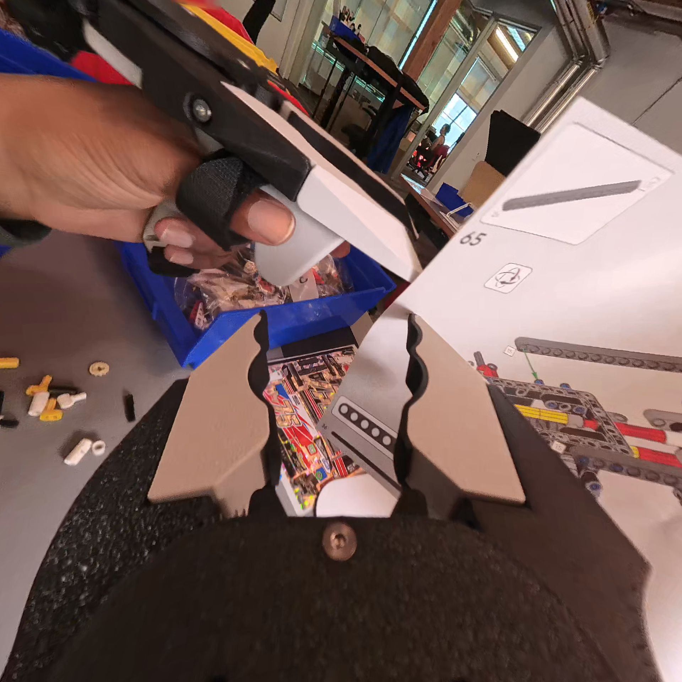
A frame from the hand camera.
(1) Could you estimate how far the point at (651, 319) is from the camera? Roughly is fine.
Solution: 12 centimetres
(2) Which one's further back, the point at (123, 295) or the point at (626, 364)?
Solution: The point at (123, 295)
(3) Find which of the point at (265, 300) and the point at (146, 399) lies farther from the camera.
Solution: The point at (265, 300)
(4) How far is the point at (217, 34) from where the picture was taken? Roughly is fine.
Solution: 12 centimetres
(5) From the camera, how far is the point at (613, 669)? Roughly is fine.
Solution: 4 centimetres
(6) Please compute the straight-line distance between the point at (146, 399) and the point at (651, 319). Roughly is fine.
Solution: 34 centimetres
